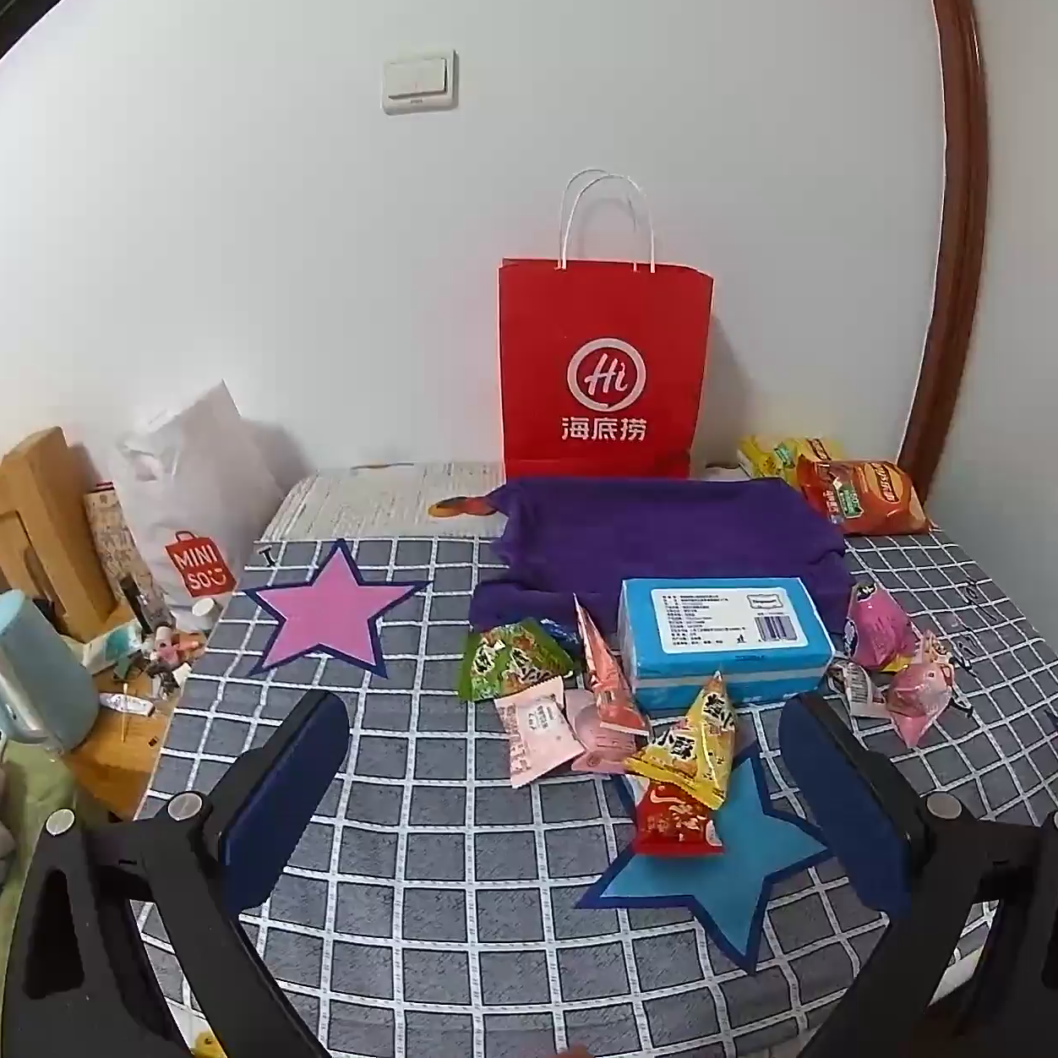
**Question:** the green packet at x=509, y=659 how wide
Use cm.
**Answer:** My estimate is 4.9 cm.

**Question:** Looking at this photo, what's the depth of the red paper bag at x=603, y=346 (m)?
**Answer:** Around 0.514 m.

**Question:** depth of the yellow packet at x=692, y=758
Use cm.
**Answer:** The yellow packet at x=692, y=758 sits about 29.2 cm away.

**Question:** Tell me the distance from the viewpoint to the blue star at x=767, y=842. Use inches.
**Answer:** Depth: 10.6 in.

